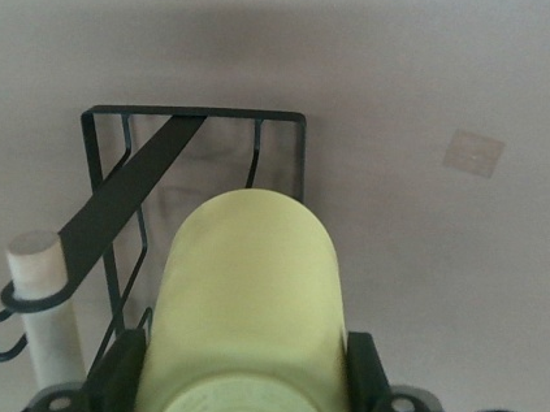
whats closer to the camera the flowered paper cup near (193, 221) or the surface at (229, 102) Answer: Flowered paper cup not found.
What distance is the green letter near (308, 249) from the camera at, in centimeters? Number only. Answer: Not in view.
